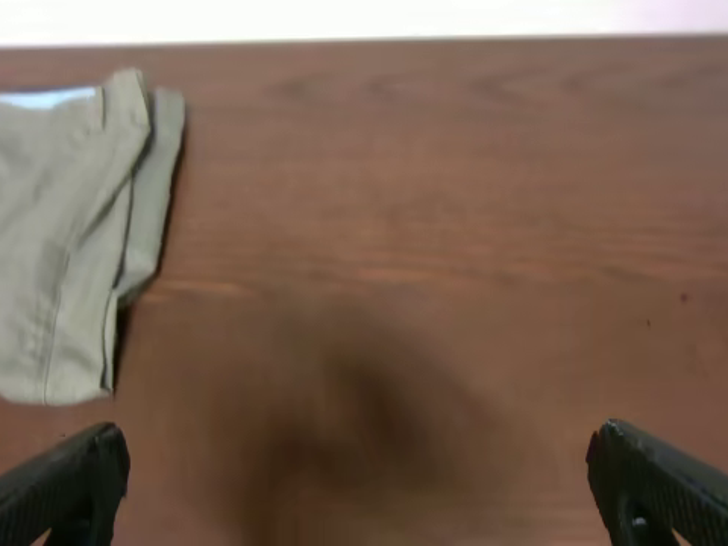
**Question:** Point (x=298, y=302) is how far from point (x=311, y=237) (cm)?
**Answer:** 5.9 cm

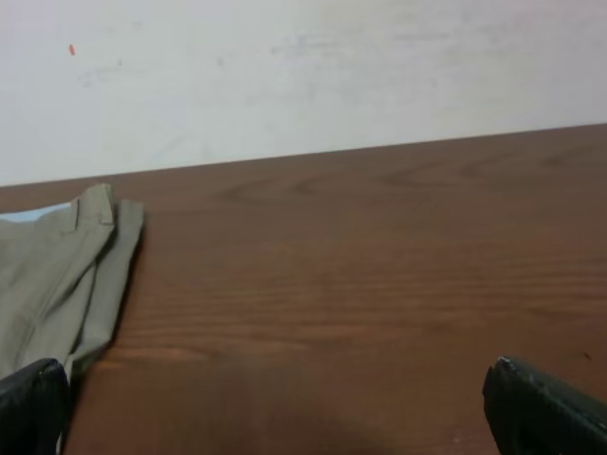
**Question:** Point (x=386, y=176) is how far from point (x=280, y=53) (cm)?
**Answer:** 19.6 cm

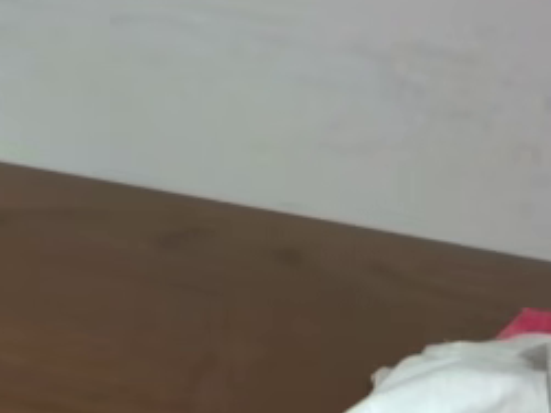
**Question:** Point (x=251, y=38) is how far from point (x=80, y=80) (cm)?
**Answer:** 13.6 cm

